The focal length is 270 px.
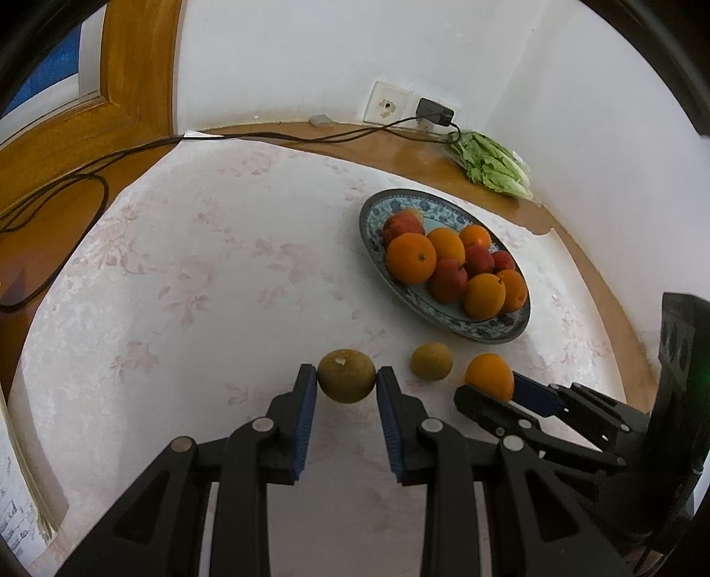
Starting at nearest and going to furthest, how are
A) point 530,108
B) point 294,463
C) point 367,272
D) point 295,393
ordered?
1. point 294,463
2. point 295,393
3. point 367,272
4. point 530,108

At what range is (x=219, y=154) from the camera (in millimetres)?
251

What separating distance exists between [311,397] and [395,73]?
21.04 inches

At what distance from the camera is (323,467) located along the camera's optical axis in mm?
116

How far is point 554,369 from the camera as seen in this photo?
0.652 feet

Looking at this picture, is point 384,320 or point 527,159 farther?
point 527,159

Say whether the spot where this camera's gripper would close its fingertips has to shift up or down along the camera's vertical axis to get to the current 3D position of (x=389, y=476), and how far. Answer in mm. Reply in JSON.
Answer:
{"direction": "down", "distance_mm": 55}

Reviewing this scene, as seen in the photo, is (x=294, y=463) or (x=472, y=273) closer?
(x=294, y=463)

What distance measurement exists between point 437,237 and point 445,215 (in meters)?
0.088

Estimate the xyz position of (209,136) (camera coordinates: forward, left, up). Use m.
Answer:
(0.272, 0.173, 0.214)

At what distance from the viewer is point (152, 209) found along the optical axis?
0.177m

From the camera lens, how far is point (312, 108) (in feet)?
1.193

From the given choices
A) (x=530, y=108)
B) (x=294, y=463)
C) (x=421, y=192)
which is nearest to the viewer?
(x=294, y=463)

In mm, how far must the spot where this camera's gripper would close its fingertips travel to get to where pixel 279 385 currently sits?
34

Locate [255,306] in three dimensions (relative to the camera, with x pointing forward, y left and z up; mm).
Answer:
(156, 52, -2)

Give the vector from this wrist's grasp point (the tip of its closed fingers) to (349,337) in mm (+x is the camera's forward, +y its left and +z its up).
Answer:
(32, -4, 14)

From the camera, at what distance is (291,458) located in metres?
0.069

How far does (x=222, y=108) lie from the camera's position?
285 millimetres

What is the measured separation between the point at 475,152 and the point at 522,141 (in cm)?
28.5

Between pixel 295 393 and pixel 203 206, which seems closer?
pixel 295 393

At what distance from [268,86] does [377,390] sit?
16.43 inches

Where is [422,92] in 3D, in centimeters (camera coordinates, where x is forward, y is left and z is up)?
(41.8, -16.2, 43.0)

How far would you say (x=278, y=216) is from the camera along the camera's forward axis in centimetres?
20.9

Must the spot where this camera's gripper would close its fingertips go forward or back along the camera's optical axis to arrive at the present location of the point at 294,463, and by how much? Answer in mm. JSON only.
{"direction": "back", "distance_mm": 62}

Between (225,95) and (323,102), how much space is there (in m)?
0.165

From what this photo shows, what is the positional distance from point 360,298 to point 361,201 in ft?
0.392

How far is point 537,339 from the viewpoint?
8.41 inches
